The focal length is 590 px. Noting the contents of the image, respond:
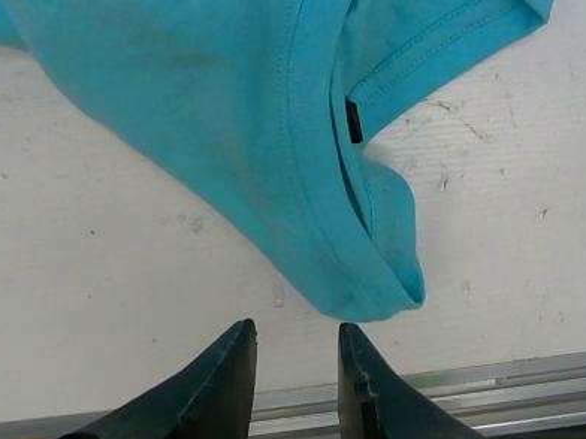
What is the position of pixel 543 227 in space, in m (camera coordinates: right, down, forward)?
(0.120, 0.004, 0.276)

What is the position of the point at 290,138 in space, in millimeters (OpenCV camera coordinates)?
(-1, -29, 213)

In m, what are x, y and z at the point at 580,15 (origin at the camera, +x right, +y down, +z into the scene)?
(0.118, -0.083, 0.241)

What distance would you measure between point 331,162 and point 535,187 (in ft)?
0.359

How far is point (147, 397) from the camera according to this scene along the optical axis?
0.313ft

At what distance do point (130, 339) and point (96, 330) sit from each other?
17 mm

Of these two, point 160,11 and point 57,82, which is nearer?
point 160,11

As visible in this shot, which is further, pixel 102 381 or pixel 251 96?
pixel 102 381

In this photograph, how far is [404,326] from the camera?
0.296 metres

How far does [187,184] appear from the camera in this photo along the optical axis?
9.74 inches

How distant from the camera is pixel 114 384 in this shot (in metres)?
0.307

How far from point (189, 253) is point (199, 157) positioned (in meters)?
0.063

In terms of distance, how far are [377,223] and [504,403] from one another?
15.2 cm

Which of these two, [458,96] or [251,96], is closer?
[251,96]

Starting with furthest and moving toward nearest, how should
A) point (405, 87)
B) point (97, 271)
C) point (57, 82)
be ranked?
1. point (97, 271)
2. point (405, 87)
3. point (57, 82)

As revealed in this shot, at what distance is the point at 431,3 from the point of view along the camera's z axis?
0.767ft

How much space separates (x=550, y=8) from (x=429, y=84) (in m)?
0.053

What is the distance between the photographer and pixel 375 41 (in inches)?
9.14

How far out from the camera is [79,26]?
202 mm

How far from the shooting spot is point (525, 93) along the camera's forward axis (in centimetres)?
25.2

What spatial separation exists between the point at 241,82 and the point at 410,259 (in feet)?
0.360

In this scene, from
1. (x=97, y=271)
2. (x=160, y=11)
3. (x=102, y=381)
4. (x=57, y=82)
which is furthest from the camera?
(x=102, y=381)

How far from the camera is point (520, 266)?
283mm
